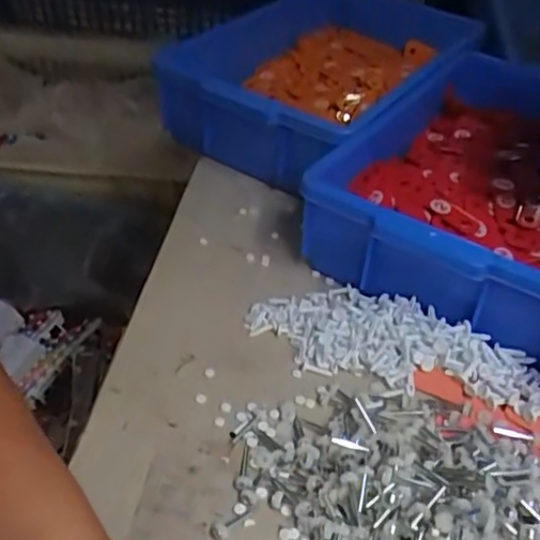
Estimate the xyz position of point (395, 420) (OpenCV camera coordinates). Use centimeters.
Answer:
(9.0, 10.9, 44.8)

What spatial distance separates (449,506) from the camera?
36.1cm

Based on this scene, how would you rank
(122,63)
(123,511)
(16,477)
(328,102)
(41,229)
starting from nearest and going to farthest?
(16,477), (123,511), (328,102), (41,229), (122,63)

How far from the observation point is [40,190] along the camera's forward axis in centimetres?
113.4

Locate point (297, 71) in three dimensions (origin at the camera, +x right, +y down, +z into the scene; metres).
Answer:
(0.034, -0.240, 0.773)

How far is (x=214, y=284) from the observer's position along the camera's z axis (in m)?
0.551

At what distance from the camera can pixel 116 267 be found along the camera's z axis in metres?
1.089

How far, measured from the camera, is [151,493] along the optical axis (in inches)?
15.77

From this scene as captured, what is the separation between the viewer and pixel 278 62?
78.0cm

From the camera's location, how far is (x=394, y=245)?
0.474 m

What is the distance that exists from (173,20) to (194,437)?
1260mm

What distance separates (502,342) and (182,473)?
0.262 metres

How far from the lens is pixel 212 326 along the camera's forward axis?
1.692 feet

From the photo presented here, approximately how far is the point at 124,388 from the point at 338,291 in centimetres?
19.8

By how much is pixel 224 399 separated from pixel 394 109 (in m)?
0.355

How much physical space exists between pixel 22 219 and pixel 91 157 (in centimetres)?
19.5

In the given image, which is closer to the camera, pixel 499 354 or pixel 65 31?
pixel 499 354

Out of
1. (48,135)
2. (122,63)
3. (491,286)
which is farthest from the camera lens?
(122,63)

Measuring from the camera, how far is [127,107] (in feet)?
4.639

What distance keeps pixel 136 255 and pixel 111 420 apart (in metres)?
0.650

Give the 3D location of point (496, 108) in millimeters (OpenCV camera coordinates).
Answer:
(245, -175, 682)

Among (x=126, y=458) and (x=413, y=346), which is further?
(x=413, y=346)

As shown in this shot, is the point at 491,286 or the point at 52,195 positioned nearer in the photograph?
the point at 491,286
